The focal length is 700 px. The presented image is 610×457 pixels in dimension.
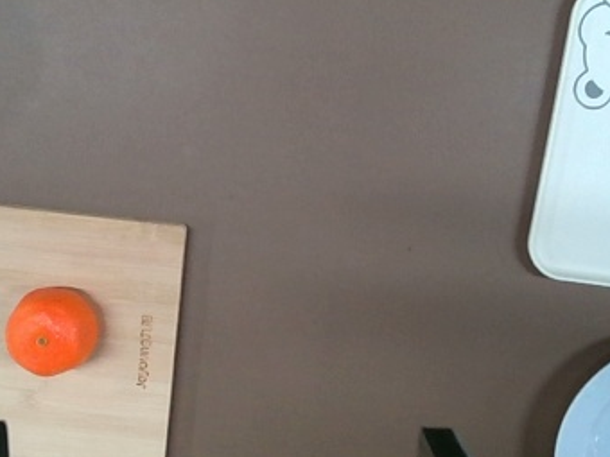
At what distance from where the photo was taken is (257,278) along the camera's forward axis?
632 mm

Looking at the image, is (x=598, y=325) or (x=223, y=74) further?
(x=598, y=325)

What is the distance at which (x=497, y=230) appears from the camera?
638 mm

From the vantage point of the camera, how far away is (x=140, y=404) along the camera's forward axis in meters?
0.635

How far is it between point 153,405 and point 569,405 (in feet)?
1.271

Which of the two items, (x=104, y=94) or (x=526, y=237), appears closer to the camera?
(x=104, y=94)

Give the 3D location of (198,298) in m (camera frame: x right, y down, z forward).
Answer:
(-0.098, 0.063, 0.631)

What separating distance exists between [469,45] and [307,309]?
0.896 ft

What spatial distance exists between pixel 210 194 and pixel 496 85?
268mm

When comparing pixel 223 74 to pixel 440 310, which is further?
pixel 440 310

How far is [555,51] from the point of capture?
2.013 feet

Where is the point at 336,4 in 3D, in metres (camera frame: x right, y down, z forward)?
(0.027, -0.193, 0.595)

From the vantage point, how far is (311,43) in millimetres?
599

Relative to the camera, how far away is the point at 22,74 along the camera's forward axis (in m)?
0.588

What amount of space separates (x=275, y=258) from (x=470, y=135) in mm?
205

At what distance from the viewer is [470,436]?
2.202 feet

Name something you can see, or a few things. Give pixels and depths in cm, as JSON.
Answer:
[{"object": "brown bench", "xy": [273, 34], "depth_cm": 59.6}, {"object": "small round bright orange fruit", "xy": [51, 328], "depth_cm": 55.8}]

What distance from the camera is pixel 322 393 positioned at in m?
0.654
